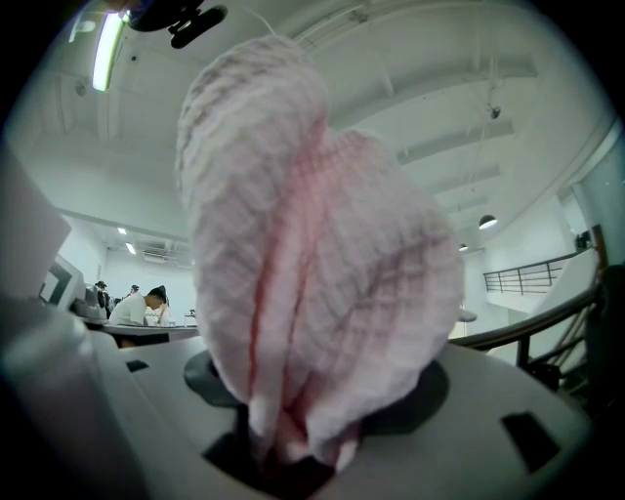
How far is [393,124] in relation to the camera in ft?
6.050

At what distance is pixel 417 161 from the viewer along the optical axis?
8.202 ft

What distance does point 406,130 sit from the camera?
1922mm

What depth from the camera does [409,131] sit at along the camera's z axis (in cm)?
193.4

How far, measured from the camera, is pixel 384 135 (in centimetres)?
207.3

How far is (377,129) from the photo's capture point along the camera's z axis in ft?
6.465
